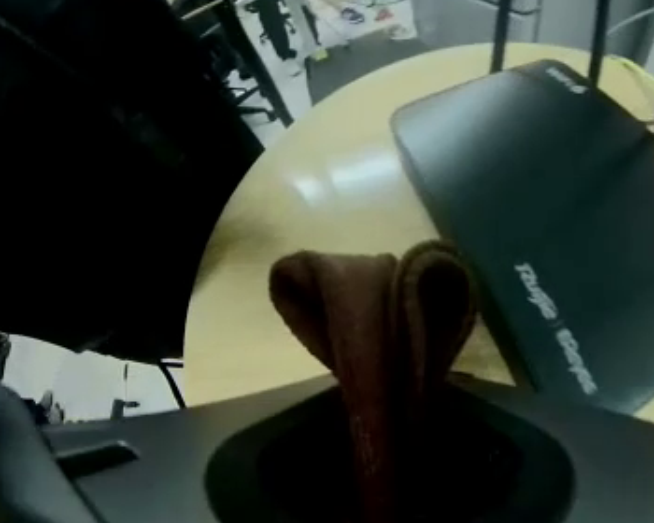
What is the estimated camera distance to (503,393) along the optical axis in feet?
0.220

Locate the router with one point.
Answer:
[591,247]

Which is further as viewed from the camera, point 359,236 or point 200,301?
point 200,301

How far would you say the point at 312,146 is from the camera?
0.852 ft

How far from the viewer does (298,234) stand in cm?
22.5

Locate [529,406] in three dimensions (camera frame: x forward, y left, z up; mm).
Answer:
(57, -50, -40)

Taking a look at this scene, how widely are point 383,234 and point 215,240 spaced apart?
0.534 ft

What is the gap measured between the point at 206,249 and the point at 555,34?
2.461ft

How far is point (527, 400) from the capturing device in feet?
0.198

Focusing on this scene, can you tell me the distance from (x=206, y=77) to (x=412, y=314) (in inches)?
13.21

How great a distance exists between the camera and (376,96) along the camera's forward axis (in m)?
0.255

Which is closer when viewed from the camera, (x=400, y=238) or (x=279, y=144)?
(x=400, y=238)

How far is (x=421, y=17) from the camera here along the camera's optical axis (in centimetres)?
65.4

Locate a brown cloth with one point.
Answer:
(378, 322)

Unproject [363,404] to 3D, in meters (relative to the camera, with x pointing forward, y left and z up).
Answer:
(0.085, -0.010, -0.045)

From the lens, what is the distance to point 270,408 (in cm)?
7.5

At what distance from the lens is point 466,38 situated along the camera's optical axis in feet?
1.687

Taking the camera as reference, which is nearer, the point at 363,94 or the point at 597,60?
the point at 597,60

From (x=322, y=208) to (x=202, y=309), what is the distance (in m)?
0.133
